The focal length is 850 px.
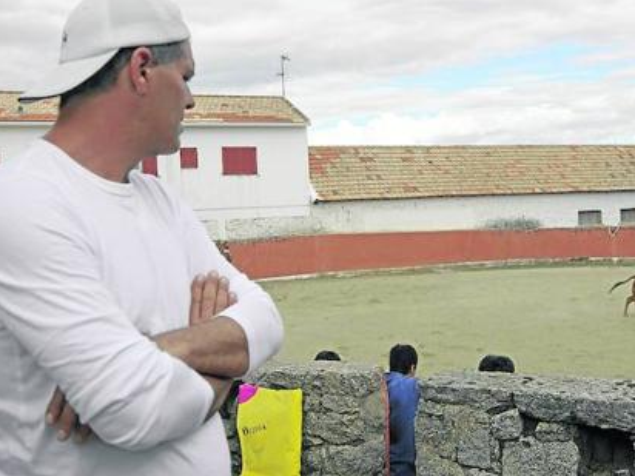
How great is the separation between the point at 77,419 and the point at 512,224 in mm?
30059

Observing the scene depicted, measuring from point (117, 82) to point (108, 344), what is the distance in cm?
48

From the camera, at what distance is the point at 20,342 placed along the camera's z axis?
1360 mm

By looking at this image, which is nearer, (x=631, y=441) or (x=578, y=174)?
(x=631, y=441)

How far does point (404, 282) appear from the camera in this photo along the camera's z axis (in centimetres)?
2114

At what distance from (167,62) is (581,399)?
2587 millimetres

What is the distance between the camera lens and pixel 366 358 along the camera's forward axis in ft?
36.7

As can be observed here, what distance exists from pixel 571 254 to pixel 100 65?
24.4 m

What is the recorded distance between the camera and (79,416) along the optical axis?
4.53 ft

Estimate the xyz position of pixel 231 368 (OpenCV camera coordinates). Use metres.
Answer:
(-0.16, 0.24, 1.58)

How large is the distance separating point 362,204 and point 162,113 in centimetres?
2787

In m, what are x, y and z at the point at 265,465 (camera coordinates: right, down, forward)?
(-0.26, 1.18, 4.42)

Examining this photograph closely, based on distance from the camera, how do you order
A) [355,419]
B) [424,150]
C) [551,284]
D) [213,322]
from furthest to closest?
[424,150]
[551,284]
[355,419]
[213,322]

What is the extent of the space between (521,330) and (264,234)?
17.1 m

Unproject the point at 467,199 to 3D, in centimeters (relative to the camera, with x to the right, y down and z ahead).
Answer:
(541, -139, 3028)

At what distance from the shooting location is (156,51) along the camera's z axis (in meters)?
1.55

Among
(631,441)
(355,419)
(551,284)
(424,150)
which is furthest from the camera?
(424,150)

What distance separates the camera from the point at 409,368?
535 cm

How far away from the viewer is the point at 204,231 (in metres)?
1.84

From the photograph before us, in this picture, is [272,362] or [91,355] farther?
[272,362]

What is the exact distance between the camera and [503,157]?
32.9 m

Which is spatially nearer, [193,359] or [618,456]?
[193,359]

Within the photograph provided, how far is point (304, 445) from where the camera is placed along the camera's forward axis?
4458 mm
